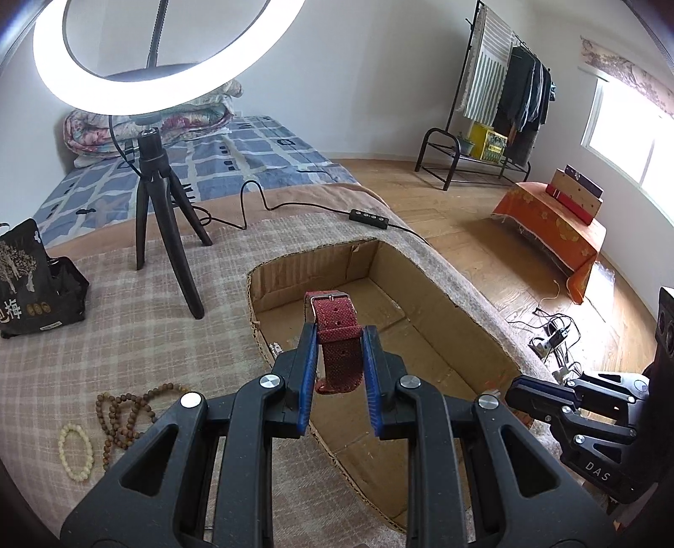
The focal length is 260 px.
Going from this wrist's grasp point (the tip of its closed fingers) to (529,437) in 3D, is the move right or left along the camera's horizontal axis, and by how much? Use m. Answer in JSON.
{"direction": "right", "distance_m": 0.053}

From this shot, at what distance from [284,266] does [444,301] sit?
0.542 feet

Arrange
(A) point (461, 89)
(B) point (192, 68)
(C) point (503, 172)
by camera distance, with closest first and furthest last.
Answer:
(B) point (192, 68), (A) point (461, 89), (C) point (503, 172)

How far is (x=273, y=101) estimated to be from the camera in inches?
50.02

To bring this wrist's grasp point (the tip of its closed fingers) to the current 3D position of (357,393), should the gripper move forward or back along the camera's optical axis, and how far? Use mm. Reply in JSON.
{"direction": "forward", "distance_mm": 85}

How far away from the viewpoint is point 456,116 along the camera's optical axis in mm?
1527

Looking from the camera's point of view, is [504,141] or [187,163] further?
[504,141]

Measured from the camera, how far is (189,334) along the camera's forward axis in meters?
0.236

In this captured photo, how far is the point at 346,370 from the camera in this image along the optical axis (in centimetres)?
11.0

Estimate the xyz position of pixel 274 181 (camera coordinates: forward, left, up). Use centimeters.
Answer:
(56.5, 14.7, 19.6)

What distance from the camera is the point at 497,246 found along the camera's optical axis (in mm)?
1183

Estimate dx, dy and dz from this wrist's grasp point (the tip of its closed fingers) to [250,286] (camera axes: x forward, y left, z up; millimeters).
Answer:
(97, 79, 16)

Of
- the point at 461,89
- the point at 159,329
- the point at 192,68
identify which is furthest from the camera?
the point at 461,89

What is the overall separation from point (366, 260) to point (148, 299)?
276 mm

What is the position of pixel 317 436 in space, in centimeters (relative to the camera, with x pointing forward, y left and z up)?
(13.5, 1.2, -10.4)

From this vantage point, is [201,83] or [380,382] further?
[201,83]

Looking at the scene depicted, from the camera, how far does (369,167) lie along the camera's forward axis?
5.590 ft

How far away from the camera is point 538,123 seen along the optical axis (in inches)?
58.06

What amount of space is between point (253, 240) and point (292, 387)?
32.2cm

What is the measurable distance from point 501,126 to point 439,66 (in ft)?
2.483

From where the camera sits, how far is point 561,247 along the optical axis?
1046mm

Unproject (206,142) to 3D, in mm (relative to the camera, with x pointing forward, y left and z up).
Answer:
(779, 475, 449)

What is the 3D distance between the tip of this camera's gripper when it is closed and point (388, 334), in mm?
155

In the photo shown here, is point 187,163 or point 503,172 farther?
point 503,172

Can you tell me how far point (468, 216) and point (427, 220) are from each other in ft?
1.219

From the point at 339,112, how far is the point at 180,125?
1083 millimetres

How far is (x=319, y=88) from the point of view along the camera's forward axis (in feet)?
4.374
